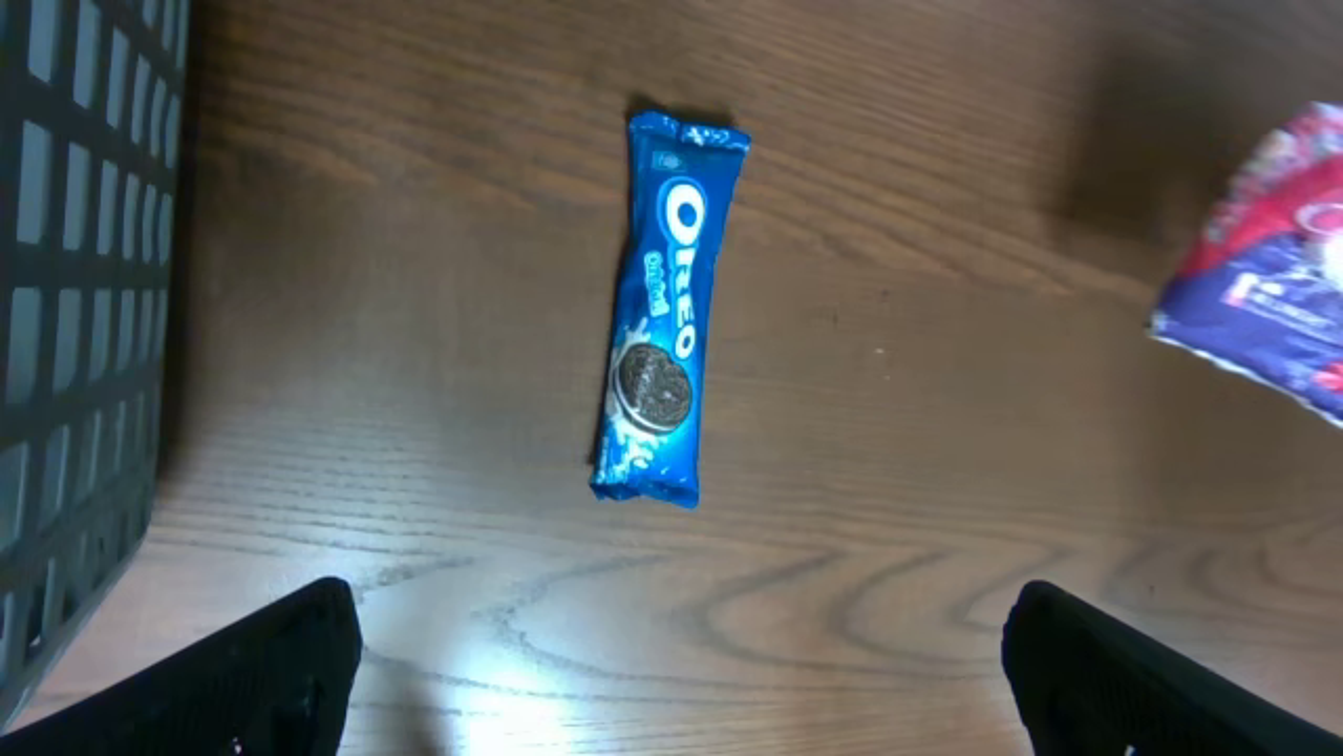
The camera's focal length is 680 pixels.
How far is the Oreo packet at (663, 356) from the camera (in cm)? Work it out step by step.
Actual span ≈ 19.2 cm
Opposite edges: (648, 494), (690, 124)
Apparent span = √((690 - 648)² + (494 - 124)²) = 372 px
Depth = focal length · actual span / apparent span = 680 · 19.2 / 372 = 35.1 cm
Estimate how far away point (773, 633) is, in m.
0.415
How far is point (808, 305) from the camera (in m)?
0.401
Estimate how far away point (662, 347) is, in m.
0.344
